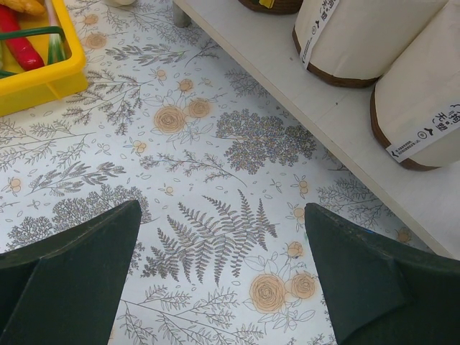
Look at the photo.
Q: If you want to line up with the printed label @ (415, 139), is it a left or a right move?
A: right
Q: To get my fingers lined up with the metal leg @ (182, 21), which way and how far do I move sideways? Report lengths in mm. Count right as positive.
A: -60
Q: Is the yellow bin @ (24, 90) found on the right side of the jaws from the camera's view?
A: No.
